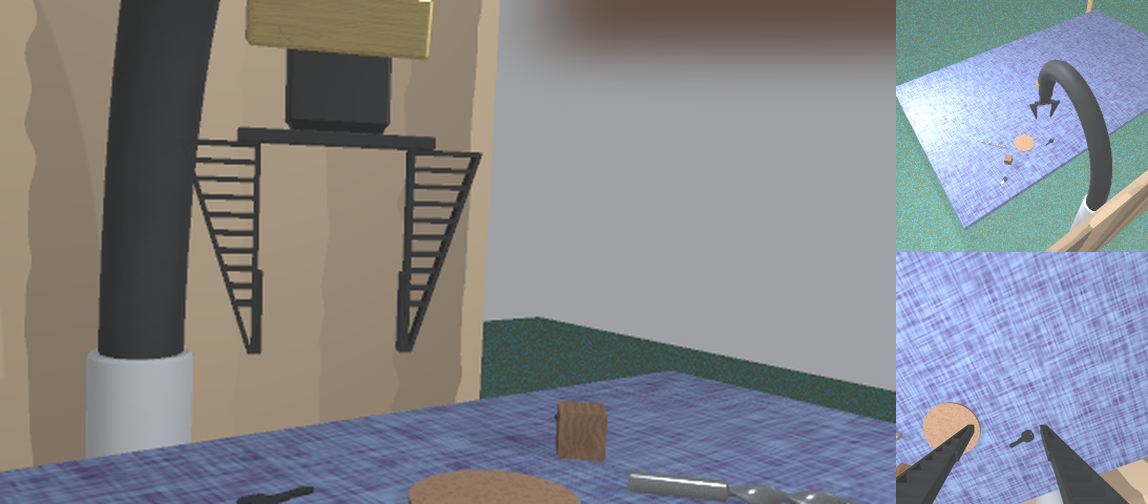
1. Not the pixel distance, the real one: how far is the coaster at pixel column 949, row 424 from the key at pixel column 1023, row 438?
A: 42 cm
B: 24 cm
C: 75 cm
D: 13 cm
D: 13 cm
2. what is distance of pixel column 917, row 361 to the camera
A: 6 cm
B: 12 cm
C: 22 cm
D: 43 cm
C: 22 cm
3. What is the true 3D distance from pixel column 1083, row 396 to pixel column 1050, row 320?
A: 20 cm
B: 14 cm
B: 14 cm
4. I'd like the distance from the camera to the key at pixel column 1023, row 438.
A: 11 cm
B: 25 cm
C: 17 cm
B: 25 cm
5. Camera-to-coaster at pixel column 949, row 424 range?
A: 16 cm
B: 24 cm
B: 24 cm
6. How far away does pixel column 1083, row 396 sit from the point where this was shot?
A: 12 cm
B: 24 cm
B: 24 cm
